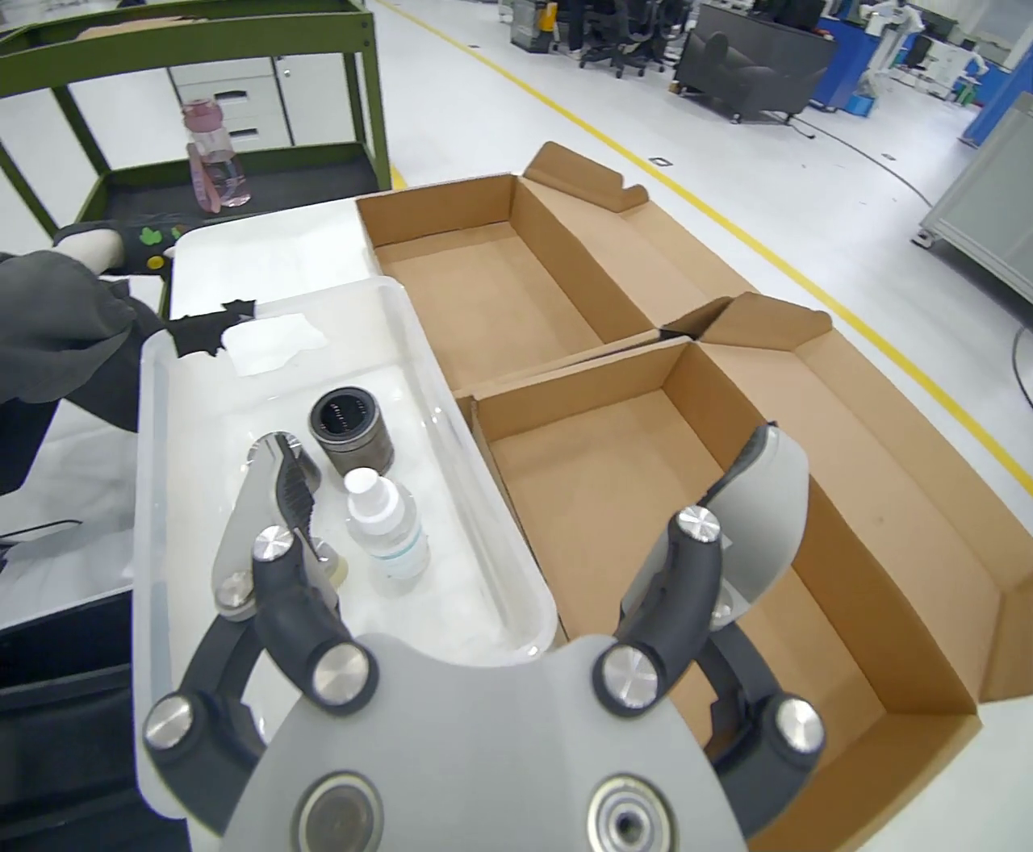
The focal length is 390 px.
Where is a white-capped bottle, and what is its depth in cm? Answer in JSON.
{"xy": [385, 524], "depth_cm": 20.6}
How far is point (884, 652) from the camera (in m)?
0.24
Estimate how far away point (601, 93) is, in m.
2.93
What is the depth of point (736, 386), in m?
0.32
